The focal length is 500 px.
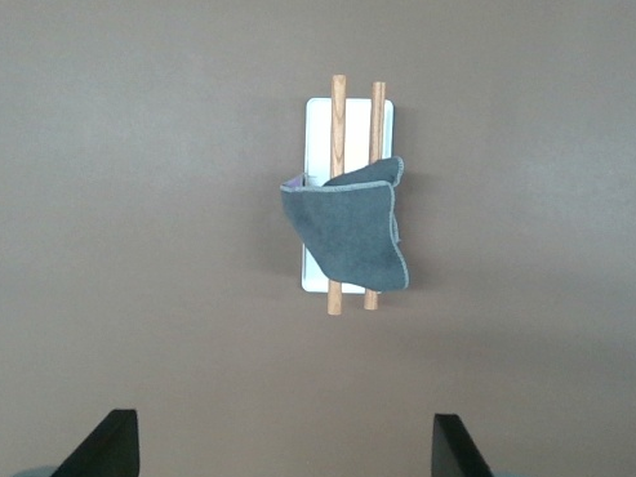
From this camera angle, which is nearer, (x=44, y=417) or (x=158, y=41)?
(x=158, y=41)

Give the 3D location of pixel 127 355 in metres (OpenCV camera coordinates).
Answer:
(-0.252, 0.154, 0.655)

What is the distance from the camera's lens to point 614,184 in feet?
2.05

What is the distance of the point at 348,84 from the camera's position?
2.038 feet

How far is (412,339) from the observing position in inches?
25.45

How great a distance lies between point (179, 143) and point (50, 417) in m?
0.41

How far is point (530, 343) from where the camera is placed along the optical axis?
0.64 metres

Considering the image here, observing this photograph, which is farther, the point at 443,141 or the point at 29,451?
the point at 29,451

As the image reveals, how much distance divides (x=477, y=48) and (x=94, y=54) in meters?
0.47

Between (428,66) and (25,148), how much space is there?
1.696ft

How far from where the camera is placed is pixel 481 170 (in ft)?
2.06

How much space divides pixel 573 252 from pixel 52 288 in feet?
2.21

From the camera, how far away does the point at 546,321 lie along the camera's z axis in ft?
2.10

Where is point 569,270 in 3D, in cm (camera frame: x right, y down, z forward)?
(32.2, 4.1, 63.5)

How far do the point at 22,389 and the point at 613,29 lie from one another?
2.904 feet

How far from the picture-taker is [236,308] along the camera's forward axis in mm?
647

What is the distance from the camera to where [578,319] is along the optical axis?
640 millimetres

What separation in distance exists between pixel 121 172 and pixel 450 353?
483 millimetres

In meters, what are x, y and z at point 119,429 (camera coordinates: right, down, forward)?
(-0.055, 0.053, 0.137)

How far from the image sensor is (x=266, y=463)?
66.4cm
